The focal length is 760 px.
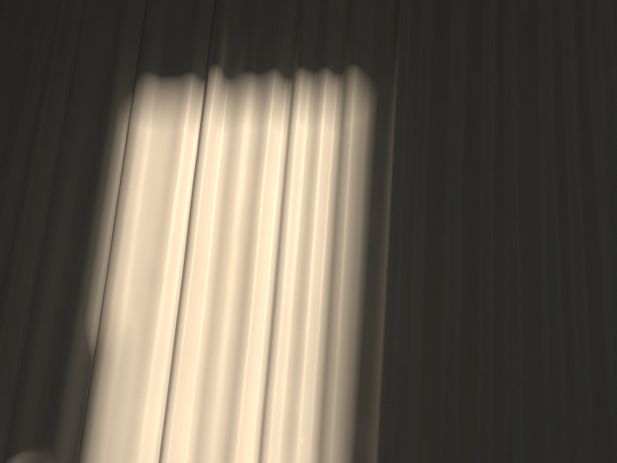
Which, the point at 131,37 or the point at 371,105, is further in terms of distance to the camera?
the point at 131,37

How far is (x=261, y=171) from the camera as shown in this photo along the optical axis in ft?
17.7

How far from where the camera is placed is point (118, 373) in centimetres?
507

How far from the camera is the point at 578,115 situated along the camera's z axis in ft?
17.0

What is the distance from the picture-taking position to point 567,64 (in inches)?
209

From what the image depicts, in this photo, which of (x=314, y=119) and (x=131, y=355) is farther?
(x=314, y=119)

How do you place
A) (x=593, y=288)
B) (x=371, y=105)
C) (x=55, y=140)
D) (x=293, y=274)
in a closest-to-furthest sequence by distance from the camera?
1. (x=593, y=288)
2. (x=293, y=274)
3. (x=371, y=105)
4. (x=55, y=140)

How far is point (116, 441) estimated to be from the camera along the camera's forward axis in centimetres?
490

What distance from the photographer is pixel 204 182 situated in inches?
213

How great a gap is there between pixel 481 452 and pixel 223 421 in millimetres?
1635

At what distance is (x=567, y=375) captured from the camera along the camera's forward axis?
4579 millimetres

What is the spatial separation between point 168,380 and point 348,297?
4.40ft

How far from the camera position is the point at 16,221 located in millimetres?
5639

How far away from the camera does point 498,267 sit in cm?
487

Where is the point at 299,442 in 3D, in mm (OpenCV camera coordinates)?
(-58, 1332, 4681)

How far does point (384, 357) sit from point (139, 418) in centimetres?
168

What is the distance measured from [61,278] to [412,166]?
8.55ft

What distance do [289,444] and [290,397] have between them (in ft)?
1.00

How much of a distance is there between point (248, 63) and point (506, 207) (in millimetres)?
2172

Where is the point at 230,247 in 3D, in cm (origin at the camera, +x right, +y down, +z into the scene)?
(-54, 11, 526)

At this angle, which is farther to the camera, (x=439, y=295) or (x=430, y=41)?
(x=430, y=41)

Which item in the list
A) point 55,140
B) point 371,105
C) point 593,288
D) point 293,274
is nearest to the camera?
point 593,288

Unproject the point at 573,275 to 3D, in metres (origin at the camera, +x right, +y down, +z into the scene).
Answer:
(1.64, 0.28, 4.78)
